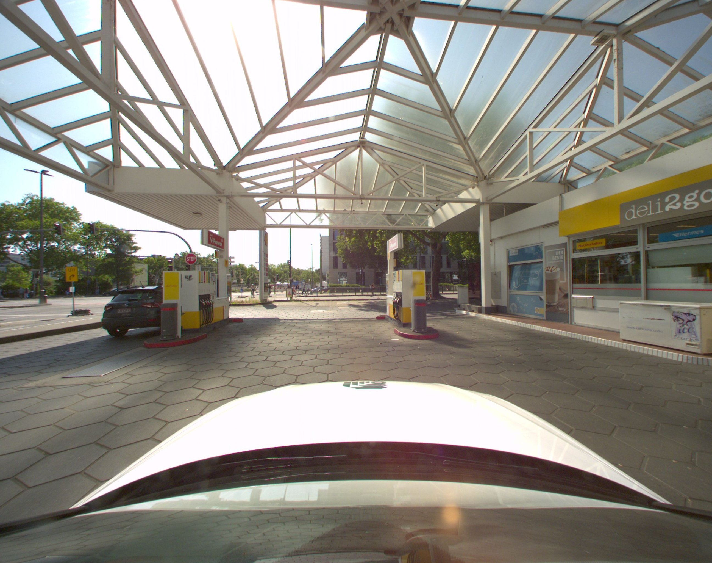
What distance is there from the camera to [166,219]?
13.7m

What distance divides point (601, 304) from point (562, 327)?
45.9 inches

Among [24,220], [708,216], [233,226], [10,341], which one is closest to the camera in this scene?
[708,216]

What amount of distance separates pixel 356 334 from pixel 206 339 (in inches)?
167

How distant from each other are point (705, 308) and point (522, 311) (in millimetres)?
5779

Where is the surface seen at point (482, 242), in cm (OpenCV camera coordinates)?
(537, -162, 1178)

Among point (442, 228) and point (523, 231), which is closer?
point (523, 231)

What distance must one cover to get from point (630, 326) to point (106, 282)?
78390mm

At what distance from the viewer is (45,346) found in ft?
23.5

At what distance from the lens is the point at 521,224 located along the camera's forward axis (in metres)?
10.5

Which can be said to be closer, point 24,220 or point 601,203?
point 601,203

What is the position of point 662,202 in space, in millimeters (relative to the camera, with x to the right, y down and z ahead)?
(6696, -1700, 5917)

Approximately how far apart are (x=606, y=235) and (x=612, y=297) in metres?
2.65

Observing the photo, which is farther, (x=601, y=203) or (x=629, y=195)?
(x=601, y=203)

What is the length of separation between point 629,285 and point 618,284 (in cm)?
24

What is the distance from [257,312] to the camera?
1442cm

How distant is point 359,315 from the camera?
42.4ft

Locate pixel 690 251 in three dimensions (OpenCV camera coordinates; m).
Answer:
(7.17, -0.60, 5.80)

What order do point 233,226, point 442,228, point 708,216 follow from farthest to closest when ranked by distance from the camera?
point 442,228 → point 233,226 → point 708,216

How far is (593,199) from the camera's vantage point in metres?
7.63

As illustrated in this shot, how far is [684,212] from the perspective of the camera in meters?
5.55

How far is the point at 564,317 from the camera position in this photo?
8792 millimetres

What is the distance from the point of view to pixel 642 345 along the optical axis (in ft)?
18.4
